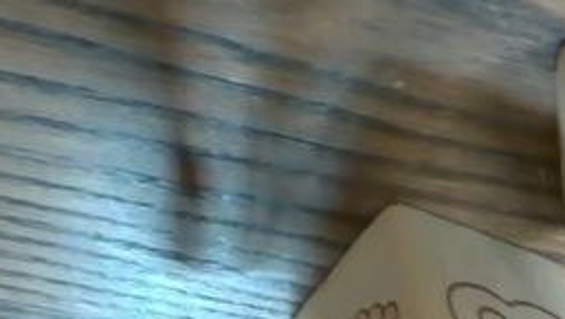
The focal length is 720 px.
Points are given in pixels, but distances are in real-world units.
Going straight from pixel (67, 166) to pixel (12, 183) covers 0.9 cm.
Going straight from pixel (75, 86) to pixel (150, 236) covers 2.6 cm.
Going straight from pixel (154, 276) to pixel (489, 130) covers 5.1 cm.
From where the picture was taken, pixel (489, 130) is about 9.1 cm away.
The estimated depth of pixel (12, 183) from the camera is 9.4 cm.
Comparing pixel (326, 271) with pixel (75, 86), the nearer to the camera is pixel (75, 86).
